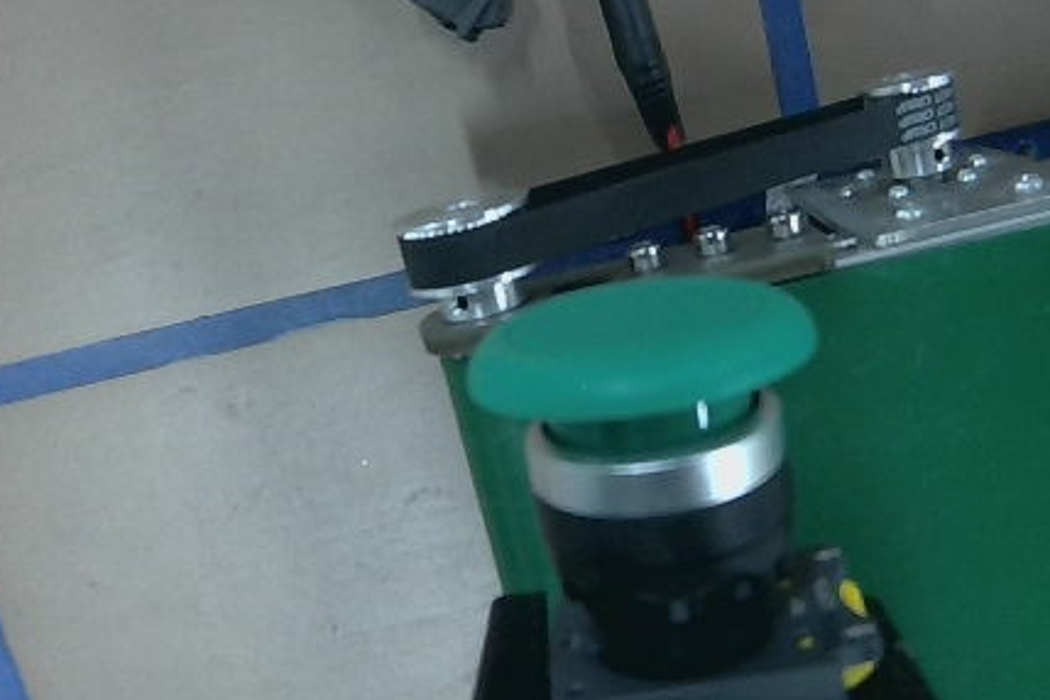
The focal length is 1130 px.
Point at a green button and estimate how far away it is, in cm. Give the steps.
Pixel: (664, 348)
Endpoints: (478, 352), (813, 352)
Size in the image = 813 − 478 = 335 px
True size ≈ 3.7 cm
Depth = focal length × true size / size in the image = 1130 × 3.7 / 335 = 12.5 cm
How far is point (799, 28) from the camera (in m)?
0.28
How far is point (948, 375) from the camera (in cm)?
22.7
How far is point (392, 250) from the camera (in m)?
0.28
